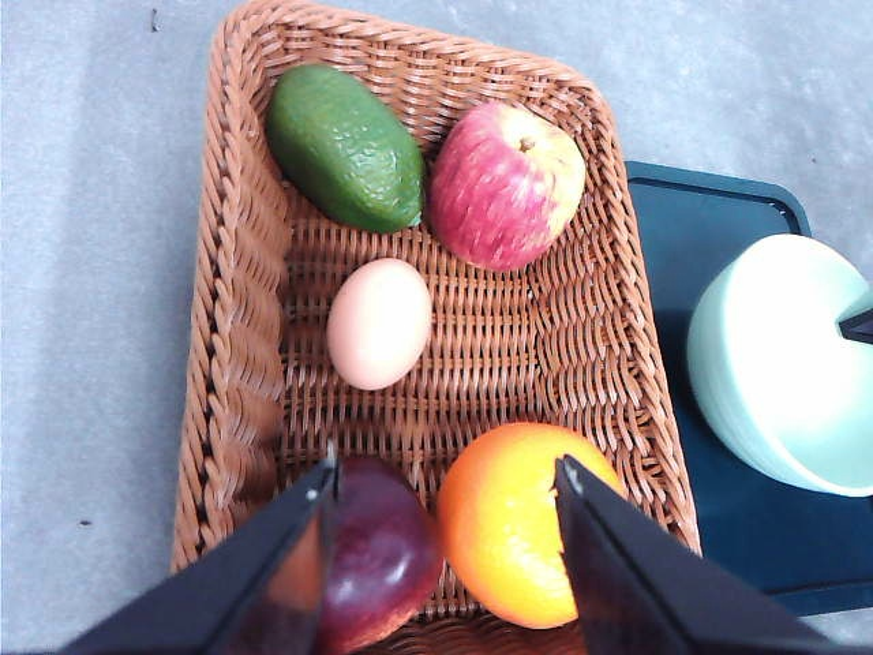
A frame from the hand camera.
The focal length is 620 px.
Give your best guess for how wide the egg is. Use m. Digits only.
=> 0.044
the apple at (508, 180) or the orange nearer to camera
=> orange
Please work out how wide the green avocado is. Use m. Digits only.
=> 0.056
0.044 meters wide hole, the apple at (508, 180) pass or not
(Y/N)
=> N
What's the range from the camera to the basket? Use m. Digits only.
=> 0.322
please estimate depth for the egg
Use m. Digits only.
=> 0.259
